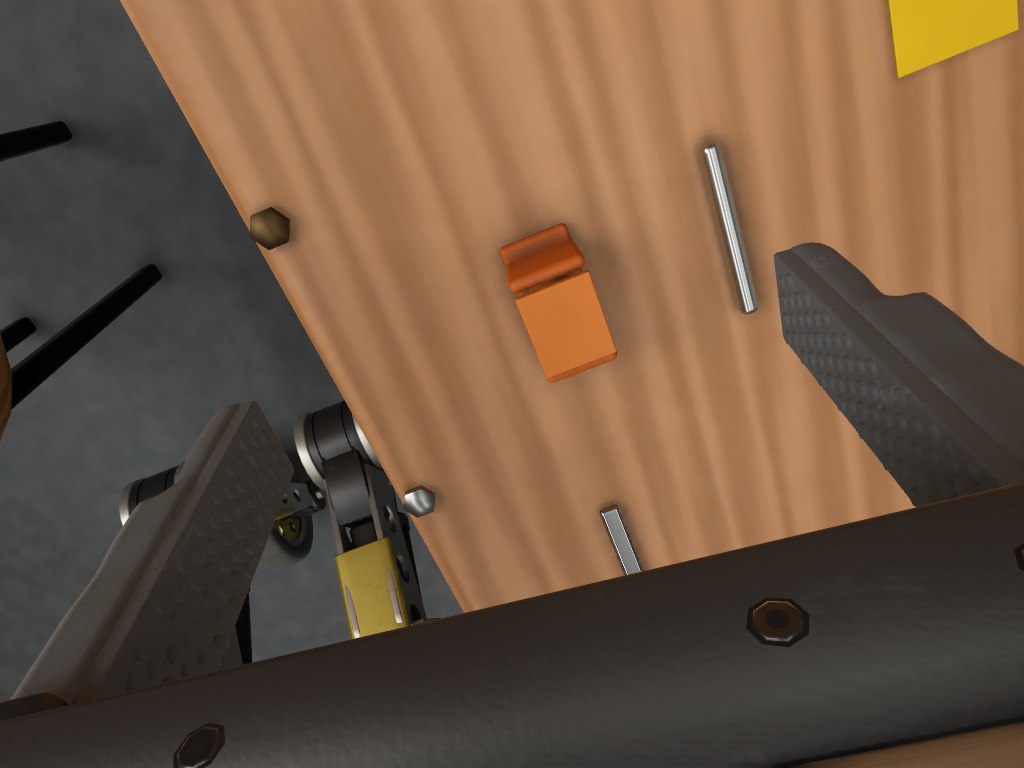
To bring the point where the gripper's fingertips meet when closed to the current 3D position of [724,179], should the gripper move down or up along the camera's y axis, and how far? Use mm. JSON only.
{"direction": "up", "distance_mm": 133}

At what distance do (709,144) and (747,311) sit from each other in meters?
0.124

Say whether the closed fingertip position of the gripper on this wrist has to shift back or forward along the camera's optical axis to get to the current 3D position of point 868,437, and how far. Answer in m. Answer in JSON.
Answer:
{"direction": "back", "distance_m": 0.037}

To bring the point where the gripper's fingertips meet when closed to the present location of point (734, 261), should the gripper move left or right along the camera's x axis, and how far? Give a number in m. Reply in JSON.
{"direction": "right", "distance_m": 0.155}

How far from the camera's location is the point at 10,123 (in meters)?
1.085

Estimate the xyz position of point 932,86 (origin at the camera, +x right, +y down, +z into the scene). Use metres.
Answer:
(0.279, -0.198, 0.477)

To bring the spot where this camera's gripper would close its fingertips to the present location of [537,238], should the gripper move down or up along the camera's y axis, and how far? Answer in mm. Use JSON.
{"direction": "up", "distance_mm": 96}

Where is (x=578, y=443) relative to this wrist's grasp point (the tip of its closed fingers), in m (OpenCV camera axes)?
(0.052, 0.051, 0.422)

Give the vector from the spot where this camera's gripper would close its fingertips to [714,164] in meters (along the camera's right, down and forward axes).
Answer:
(0.133, -0.141, 0.321)

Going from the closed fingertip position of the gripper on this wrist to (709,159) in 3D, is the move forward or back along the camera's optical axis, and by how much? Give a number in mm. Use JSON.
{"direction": "forward", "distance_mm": 320}

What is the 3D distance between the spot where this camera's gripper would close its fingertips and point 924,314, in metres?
0.076

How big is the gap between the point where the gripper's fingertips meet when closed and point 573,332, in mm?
319

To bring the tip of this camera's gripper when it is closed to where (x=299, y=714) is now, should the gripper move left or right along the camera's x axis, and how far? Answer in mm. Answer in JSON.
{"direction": "left", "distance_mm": 19}

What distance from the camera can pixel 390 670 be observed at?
2.52 inches

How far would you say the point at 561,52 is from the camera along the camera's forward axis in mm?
449

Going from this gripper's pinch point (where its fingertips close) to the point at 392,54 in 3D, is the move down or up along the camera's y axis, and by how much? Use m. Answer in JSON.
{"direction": "up", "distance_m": 0.199}

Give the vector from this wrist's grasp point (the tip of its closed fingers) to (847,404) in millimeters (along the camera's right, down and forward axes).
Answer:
(55, 7, -34)

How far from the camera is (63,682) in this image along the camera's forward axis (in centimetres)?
9.4
